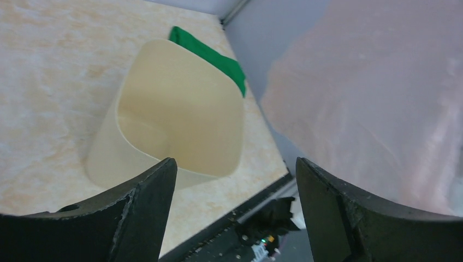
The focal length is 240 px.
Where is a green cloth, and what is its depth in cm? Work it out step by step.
Position in the image: (180, 36)
Edge pixels: (173, 28), (243, 81)
Apparent span = sqrt((243 - 173)^2 + (81 - 28)^2) = 88 px
True span: about 30.1 cm
Depth = focal length * true span / apparent span = 240 * 30.1 / 88 = 82.1 cm
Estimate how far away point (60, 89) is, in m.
0.496
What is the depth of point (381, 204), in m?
0.082
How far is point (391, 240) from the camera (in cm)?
5.7
